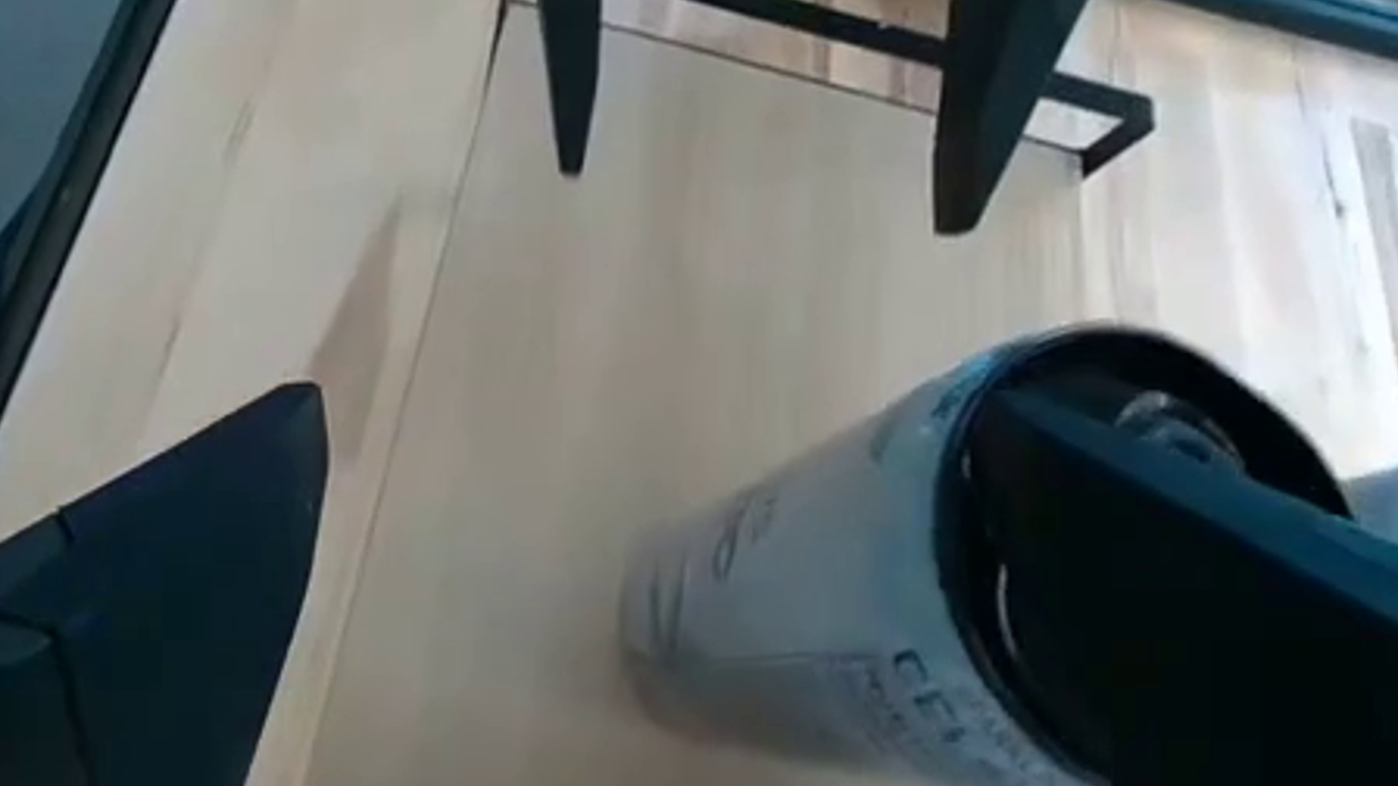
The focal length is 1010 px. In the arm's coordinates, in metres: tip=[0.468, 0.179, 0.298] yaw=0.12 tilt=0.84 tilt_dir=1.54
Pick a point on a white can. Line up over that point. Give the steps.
White can: pixel (828, 587)
Going straight down, the gripper lands at: (525, 608)
Error right in the picture ≈ 0.029 m
Error up in the picture ≈ -0.013 m, ignoring height (the point only appears above the landing spot because of the viewpoint)
Picture right, in the arm's axes = (cos(yaw), sin(yaw)) = (cos(0.12), sin(0.12)) = (0.993, 0.120)
Picture up, in the arm's axes = (-sin(yaw), cos(yaw)) = (-0.120, 0.993)
Move = error right × picture right + error up × picture up = 0.029 × (0.993, 0.120) + (-0.013) × (-0.120, 0.993) = (0.030, -0.009) m
Goal = tip + move = (0.468, 0.179) + (0.030, -0.009) = (0.498, 0.170) m
Distance to move = √(0.030² + (-0.009)²) = 0.031 m
Lined up before the move (within 0.02 m)? 0.031 ≥ 0.02, so no
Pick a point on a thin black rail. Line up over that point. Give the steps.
Thin black rail: pixel (812, 14)
Going straight down, the gripper lands at: (525, 608)
Error right in the picture ≈ 0.076 m
Error up in the picture ≈ 0.162 m
Picture right, in the arm's axes = (cos(yaw), sin(yaw)) = (cos(0.12), sin(0.12)) = (0.993, 0.120)
Picture up, in the arm's axes = (-sin(yaw), cos(yaw)) = (-0.120, 0.993)
Move = error right × picture right + error up × picture up = 0.076 × (0.993, 0.120) + 0.162 × (-0.120, 0.993) = (0.056, 0.170) m
Goal = tip + move = (0.468, 0.179) + (0.056, 0.170) = (0.524, 0.349) m
Distance to move = √(0.056² + 0.170²) = 0.179 m
Lined up before the move (within 0.02 m)? 0.179 ≥ 0.02, so no
